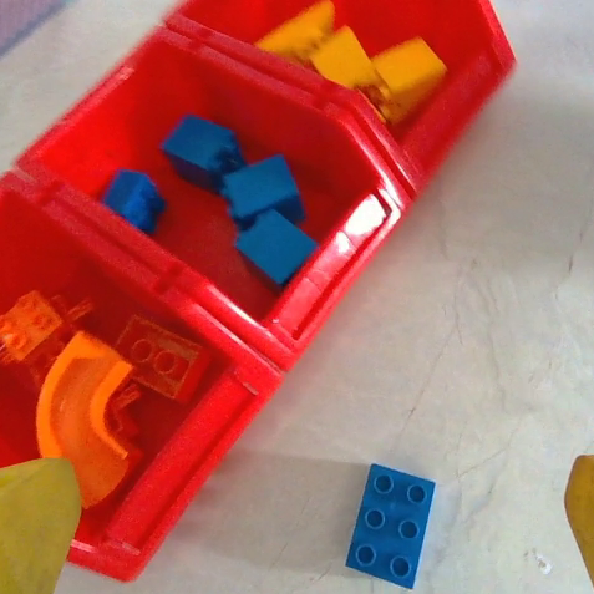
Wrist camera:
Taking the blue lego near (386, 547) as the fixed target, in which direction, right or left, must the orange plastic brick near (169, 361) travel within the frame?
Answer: Right.
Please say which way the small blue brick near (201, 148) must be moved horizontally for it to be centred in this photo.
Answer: Right.
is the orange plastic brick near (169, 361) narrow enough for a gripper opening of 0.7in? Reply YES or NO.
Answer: NO.
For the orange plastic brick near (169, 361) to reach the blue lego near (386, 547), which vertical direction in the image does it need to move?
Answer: Down.
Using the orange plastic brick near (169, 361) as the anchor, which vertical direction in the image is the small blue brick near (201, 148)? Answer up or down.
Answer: Up.
